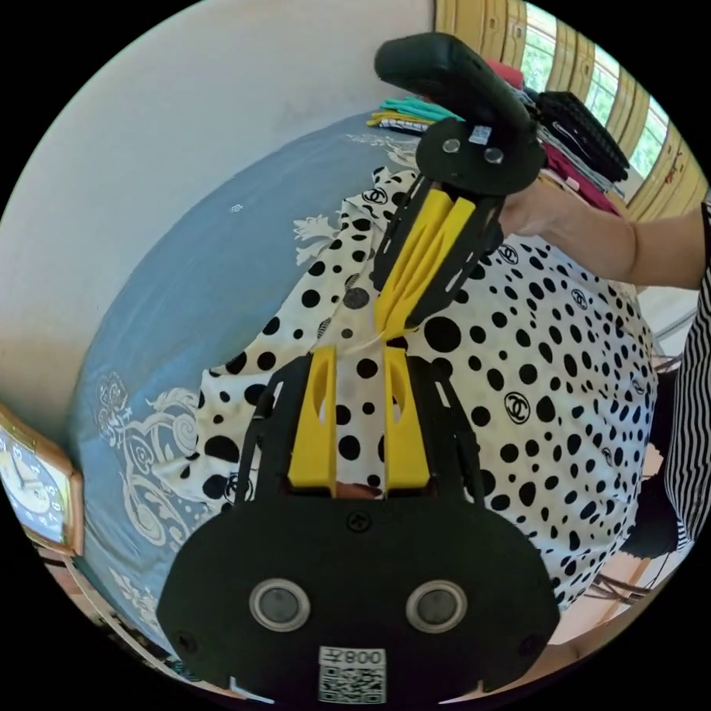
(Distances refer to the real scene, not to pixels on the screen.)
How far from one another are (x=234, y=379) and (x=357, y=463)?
0.501 feet

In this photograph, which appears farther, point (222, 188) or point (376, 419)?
point (222, 188)

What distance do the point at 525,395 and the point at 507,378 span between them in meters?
0.03

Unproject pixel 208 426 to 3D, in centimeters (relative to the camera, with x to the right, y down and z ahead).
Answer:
(-15.4, 7.4, 18.9)

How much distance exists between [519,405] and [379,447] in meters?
0.18

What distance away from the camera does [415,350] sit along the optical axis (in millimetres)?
237

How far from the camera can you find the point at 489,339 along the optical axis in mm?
240

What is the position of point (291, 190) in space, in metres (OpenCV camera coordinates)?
(-0.132, -0.333, 0.353)

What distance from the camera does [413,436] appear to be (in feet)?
0.24

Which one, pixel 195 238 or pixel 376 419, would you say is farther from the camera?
pixel 195 238

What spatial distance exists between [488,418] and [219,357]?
13.06 inches

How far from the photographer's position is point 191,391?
234mm

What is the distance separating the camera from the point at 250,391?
21.1cm

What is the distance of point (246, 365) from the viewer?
23.3 cm

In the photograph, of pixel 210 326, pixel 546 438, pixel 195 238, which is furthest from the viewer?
pixel 195 238

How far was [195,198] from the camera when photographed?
36.0cm

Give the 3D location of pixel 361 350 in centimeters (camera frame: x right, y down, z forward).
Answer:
(0.7, -0.5, 23.9)

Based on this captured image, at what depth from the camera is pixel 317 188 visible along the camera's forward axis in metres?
0.35

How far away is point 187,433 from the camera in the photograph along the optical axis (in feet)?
0.71

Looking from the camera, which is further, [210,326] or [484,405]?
[210,326]

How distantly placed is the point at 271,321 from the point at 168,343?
0.18m

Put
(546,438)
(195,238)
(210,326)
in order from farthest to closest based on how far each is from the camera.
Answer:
1. (195,238)
2. (210,326)
3. (546,438)

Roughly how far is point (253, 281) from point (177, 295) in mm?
150
